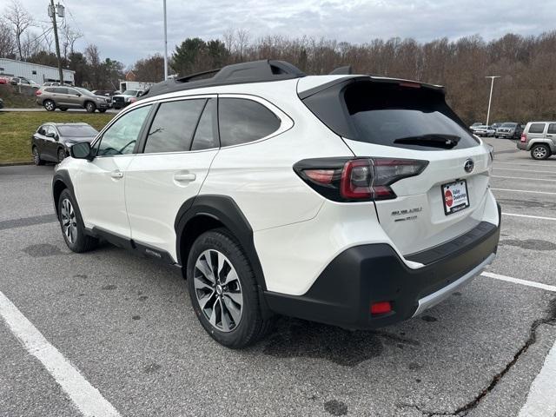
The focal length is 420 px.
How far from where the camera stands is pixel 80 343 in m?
2.99

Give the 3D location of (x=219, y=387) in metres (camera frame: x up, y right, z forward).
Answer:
(-1.06, -0.35, 2.51)

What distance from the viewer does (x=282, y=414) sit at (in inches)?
89.6

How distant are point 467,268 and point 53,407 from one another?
259cm

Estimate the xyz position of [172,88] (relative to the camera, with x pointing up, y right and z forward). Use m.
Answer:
(1.01, -0.89, 3.57)

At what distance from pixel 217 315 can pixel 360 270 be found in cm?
126

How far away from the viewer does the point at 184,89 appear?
338cm

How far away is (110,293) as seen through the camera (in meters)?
3.89

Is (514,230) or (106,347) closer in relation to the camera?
(106,347)

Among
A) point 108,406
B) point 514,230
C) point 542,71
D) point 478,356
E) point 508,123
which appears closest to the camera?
point 108,406

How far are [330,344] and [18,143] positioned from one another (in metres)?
18.9

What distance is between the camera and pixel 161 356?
2.84 meters

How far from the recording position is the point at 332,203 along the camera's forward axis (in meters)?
2.18

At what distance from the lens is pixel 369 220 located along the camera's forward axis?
2.19m

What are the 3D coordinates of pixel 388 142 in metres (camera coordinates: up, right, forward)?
(0.37, 0.62, 2.39)

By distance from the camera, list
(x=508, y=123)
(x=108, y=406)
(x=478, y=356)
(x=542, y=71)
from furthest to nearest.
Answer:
(x=542, y=71)
(x=508, y=123)
(x=478, y=356)
(x=108, y=406)

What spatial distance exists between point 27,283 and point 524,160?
21510 millimetres

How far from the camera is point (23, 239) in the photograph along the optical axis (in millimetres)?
5641

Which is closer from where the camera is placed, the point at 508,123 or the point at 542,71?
the point at 508,123

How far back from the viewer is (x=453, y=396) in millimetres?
2416

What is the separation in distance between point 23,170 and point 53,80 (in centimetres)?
6471

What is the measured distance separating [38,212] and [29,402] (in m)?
5.79

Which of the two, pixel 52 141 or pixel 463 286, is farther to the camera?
pixel 52 141
